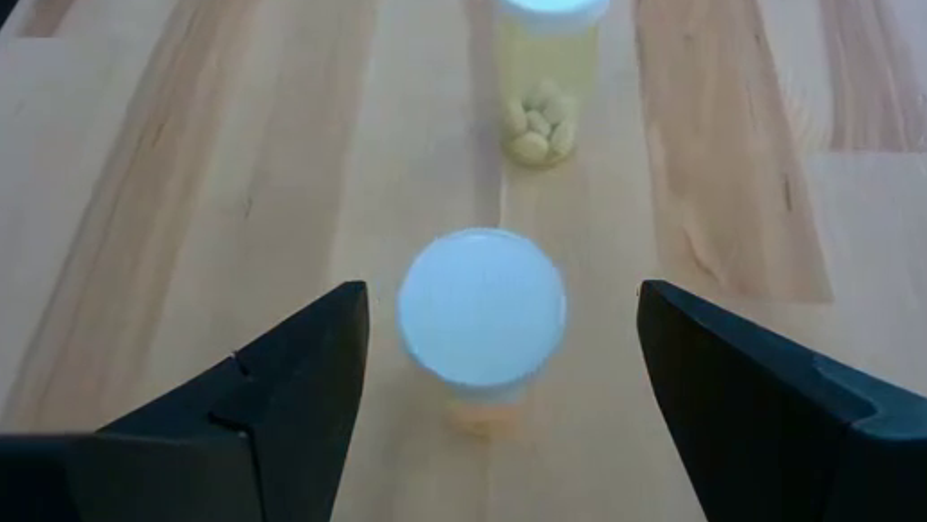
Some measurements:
<question>Measure the sideways offset of the white-capped bottle located at (481, 313) from the jaws. Measure in cm.</question>
<answer>0.7 cm left.</answer>
<question>Before approaching the yellow-pill bottle located at (551, 27), how far must I move horizontally and vertically to be lined up? Measure in cm.</question>
<answer>0.9 cm right, then 4.8 cm up.</answer>
<question>Give the along-axis distance from the fingertip plane to the yellow-pill bottle located at (551, 27). Measure in cm.</question>
<answer>About 3.9 cm.</answer>
